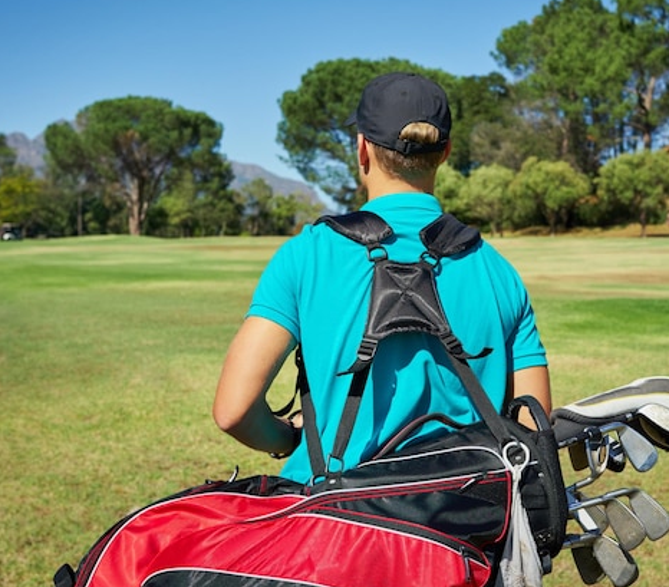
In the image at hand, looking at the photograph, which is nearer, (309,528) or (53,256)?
(309,528)

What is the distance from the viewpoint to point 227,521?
192 cm

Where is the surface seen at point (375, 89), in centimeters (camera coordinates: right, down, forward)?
(11, -53, 230)

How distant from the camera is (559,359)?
12.1 meters

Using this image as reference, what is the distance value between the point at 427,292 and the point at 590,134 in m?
79.9

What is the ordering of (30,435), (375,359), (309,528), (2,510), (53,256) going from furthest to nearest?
(53,256) > (30,435) > (2,510) > (375,359) > (309,528)

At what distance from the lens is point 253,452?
7.40 metres

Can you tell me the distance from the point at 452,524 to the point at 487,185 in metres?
72.5

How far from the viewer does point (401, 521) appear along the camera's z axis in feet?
5.89

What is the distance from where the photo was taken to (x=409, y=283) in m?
2.04

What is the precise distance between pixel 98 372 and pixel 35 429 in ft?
9.96

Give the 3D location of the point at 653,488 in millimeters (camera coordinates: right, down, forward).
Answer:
(2326, 1420, 6478)

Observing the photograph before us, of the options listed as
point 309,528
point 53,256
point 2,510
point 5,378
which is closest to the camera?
point 309,528

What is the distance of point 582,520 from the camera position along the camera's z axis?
2.18 m

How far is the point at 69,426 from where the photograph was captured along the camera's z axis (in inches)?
332

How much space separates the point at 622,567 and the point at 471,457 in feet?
1.78

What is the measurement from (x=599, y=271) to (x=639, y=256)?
30.1 ft

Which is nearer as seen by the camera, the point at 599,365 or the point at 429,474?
the point at 429,474

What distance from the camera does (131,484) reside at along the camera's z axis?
657 cm

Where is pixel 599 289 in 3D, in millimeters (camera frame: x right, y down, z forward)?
(7257, -120, 24164)

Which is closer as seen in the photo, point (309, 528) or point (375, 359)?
point (309, 528)

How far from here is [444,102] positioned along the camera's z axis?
2.25 m

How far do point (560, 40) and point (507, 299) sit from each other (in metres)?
81.0
